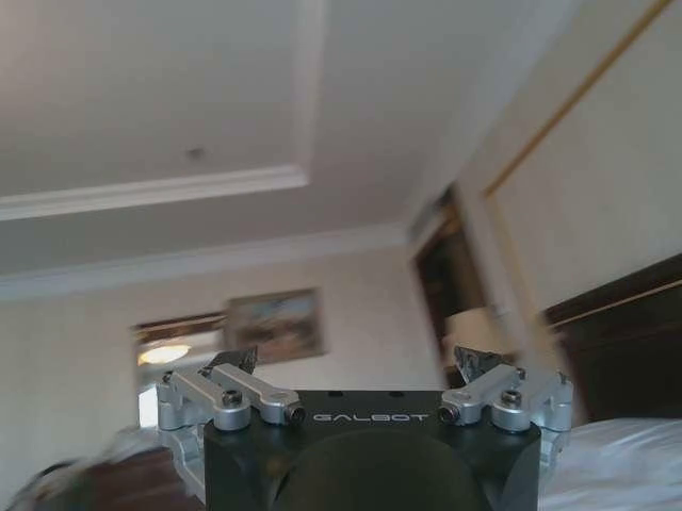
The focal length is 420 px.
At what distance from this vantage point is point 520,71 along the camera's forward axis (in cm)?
214.5

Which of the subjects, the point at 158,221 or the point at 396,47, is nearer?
the point at 396,47

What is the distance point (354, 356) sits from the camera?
3.667m

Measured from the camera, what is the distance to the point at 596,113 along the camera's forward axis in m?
1.690

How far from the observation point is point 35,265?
3.420 metres

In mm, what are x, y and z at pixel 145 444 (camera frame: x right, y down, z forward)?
(-1314, 1287, 2850)

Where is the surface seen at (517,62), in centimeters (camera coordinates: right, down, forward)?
(93.7, -101.6, 214.2)

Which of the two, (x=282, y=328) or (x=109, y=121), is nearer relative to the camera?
(x=109, y=121)

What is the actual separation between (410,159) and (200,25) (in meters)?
1.708

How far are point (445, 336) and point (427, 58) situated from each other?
2.357 meters

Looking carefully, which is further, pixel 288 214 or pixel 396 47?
pixel 288 214

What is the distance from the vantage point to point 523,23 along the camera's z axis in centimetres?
201.4

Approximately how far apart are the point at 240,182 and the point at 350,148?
2.747 ft

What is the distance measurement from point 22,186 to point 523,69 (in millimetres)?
3057

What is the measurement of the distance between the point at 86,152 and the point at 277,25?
1.408 m

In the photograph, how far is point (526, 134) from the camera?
2.135 m

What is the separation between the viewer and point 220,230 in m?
3.506

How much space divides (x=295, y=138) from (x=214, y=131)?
0.526m

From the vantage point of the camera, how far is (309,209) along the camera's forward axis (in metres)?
3.485

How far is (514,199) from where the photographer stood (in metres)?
2.306

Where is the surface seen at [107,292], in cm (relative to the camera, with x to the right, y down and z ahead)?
(-198.8, 29.7, 359.8)

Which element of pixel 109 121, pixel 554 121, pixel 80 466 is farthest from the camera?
pixel 80 466

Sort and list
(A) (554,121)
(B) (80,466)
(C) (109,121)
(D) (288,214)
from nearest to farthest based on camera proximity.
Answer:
1. (A) (554,121)
2. (C) (109,121)
3. (B) (80,466)
4. (D) (288,214)
